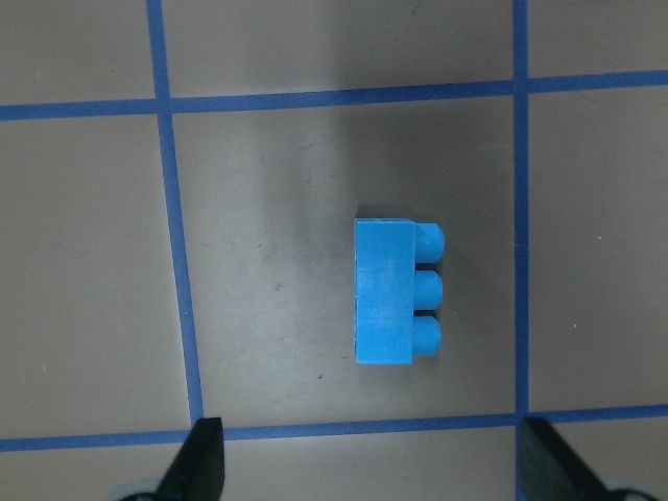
Along the tool axis, the blue three-stud block near (392, 289) sits beyond the tool tip by one hundred fifty-seven millimetres.
Aiming the tool tip at the blue three-stud block near (392, 289) without moving forward requires twenty-three millimetres to the right and sixteen millimetres up.
